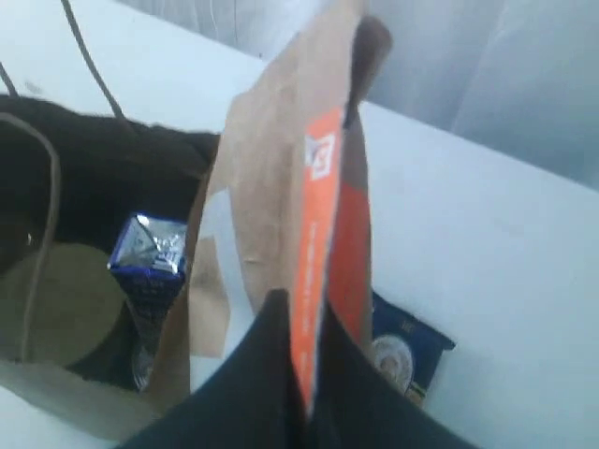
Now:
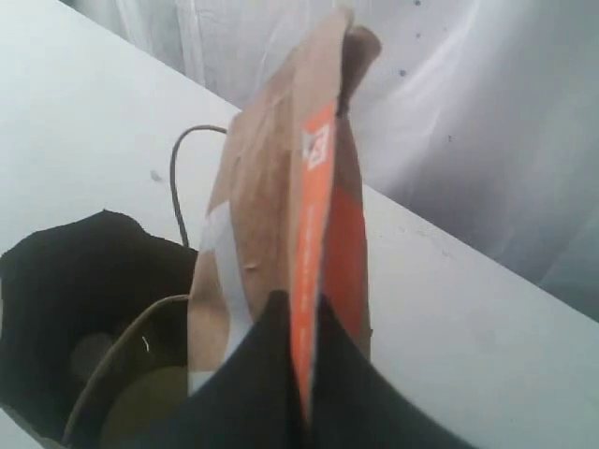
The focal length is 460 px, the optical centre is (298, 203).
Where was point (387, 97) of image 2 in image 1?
out of view
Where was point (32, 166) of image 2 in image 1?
out of view
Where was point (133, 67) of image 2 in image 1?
out of view
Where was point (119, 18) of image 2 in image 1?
out of view
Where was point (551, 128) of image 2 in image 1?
out of view
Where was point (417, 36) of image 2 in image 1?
out of view
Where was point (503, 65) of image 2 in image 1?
out of view
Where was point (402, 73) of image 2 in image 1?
out of view
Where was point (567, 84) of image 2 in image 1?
out of view
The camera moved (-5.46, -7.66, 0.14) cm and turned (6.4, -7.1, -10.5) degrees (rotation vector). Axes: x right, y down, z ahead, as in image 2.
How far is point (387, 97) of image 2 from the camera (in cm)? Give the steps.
Same point in image 1: out of view, so can't triangulate
Depth by eye ≈ 72.1 cm
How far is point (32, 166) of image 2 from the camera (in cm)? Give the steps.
Same point in image 1: out of view, so can't triangulate
Depth by eye ≈ 72.0 cm
